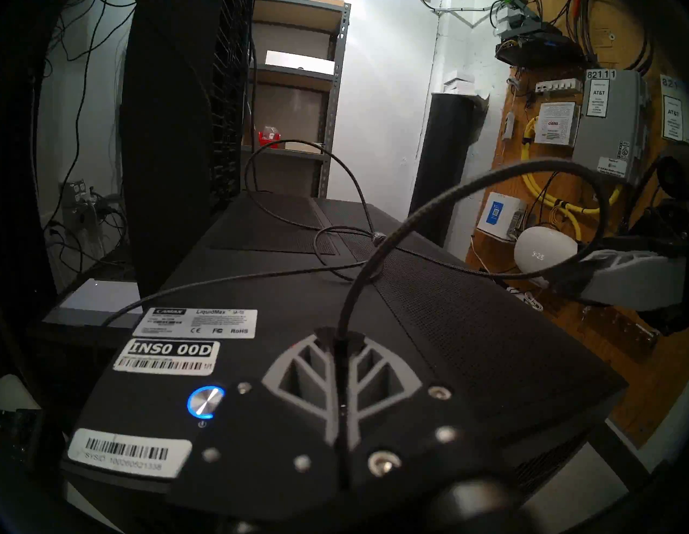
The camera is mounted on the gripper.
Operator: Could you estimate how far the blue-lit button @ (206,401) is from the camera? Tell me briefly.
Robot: 107 mm or so.
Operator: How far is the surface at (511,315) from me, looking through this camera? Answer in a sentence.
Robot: That's 222 mm.
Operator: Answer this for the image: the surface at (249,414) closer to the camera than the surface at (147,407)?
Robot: yes
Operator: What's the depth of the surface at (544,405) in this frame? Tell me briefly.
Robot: Roughly 127 mm.
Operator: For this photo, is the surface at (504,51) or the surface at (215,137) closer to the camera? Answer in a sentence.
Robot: The surface at (215,137) sits closer.
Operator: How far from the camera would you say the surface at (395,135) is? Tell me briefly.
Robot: Looks like 1634 mm.
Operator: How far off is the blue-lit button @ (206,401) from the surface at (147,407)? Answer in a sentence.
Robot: I'd say 25 mm.
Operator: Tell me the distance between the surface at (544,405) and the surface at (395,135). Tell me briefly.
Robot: 1780 mm or so.
